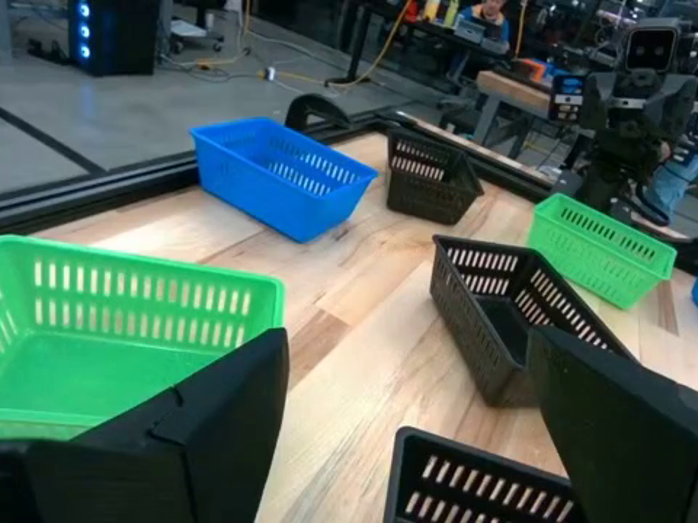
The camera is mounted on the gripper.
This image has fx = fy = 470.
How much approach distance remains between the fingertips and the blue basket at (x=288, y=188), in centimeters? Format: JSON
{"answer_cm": 30.8}
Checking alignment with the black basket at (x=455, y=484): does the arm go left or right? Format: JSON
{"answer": "right"}
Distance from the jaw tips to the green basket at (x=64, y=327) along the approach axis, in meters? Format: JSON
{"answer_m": 0.147}
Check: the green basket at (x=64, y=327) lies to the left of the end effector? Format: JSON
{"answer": true}
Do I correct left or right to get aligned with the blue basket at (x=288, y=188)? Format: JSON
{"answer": "left"}
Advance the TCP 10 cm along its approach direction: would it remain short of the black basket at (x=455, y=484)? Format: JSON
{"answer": false}
